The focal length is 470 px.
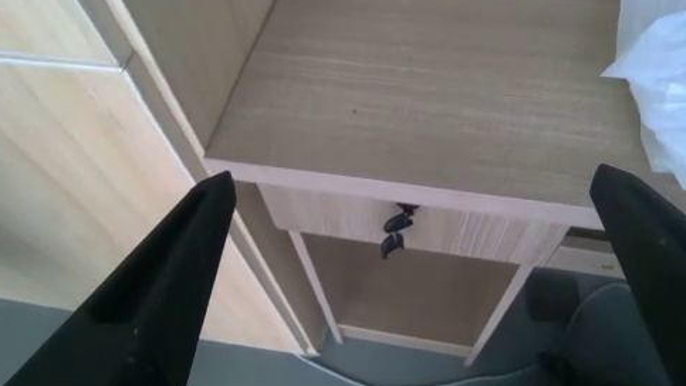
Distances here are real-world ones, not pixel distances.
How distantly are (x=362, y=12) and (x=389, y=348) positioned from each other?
0.681 m

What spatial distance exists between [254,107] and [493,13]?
247mm

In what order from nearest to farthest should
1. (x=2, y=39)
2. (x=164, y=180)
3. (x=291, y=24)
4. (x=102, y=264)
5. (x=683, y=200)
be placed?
(x=2, y=39), (x=683, y=200), (x=164, y=180), (x=291, y=24), (x=102, y=264)

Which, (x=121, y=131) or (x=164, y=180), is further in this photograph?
(x=164, y=180)

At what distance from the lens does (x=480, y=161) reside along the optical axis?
1.153ft

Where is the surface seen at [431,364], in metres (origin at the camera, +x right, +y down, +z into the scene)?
(0.174, 0.338, 0.899)

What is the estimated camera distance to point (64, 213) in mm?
492

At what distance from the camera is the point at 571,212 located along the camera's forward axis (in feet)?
1.078

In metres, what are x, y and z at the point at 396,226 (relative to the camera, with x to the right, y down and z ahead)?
(0.045, 0.028, 0.384)

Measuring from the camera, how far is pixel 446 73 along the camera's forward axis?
40.6 cm

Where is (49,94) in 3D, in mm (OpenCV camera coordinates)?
(-197, -66, 322)

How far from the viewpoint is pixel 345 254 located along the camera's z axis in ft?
2.762

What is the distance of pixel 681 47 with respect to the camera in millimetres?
273

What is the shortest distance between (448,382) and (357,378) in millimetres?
177

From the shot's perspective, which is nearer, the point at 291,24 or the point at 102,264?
the point at 291,24

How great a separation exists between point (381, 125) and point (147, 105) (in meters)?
0.173

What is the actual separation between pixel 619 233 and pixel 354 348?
87.7 centimetres

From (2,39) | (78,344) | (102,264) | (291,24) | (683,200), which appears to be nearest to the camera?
(78,344)

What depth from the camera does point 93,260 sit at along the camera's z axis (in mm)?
606

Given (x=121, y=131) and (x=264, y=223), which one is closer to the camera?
(x=121, y=131)

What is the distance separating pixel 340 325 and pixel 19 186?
55.8 centimetres

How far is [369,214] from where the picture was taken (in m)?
0.420

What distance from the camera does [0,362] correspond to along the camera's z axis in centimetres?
99.3
